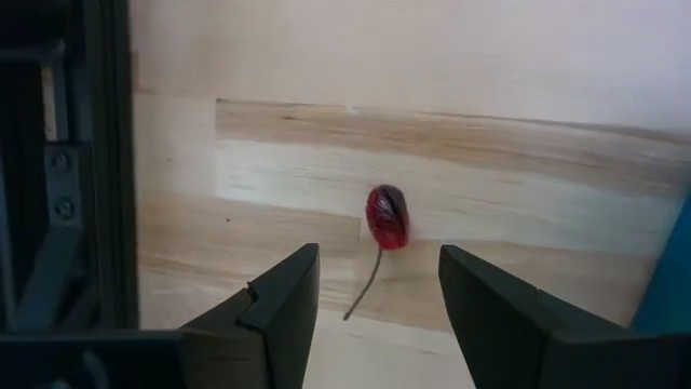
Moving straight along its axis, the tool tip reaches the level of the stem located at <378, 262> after 33 mm.
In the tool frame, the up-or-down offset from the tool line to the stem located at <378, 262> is 20 mm down.
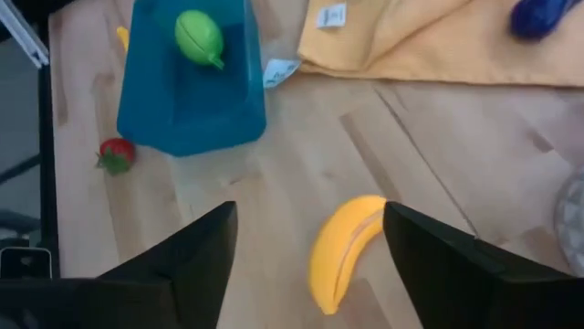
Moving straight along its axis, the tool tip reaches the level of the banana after 79 mm.
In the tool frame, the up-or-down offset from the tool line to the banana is 76 mm down.
